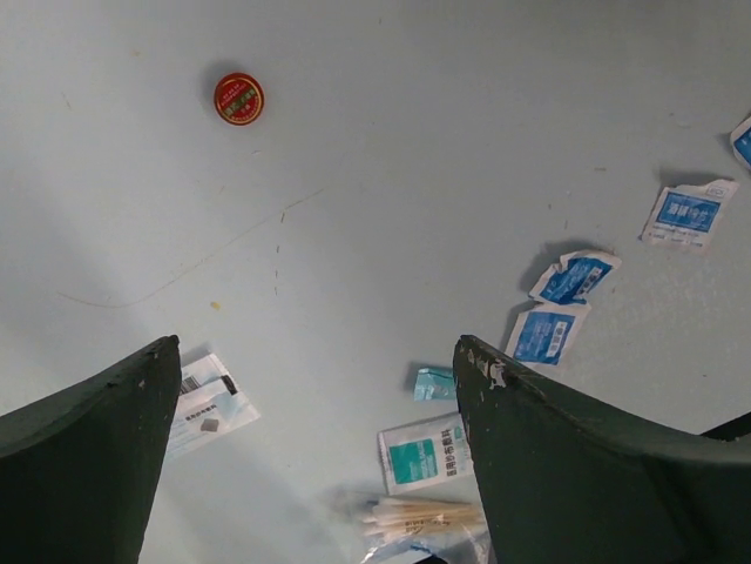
left or right the tin near (238, 96):
left
the swab pack near (417, 515) side relative to gripper (left/right):
right
the tin near (238, 96) distance along gripper axis:
6.3 inches
